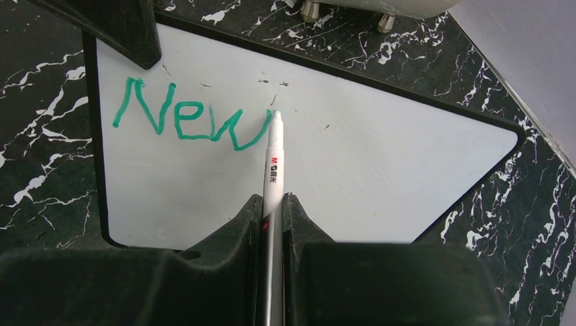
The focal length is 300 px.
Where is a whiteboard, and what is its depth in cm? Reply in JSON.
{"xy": [388, 155], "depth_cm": 21.9}
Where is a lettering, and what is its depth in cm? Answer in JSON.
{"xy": [132, 83], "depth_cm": 16.0}
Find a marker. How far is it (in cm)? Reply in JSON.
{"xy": [270, 272], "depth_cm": 11.1}
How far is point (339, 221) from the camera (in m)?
0.269
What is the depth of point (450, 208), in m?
0.272
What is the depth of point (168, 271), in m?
0.038
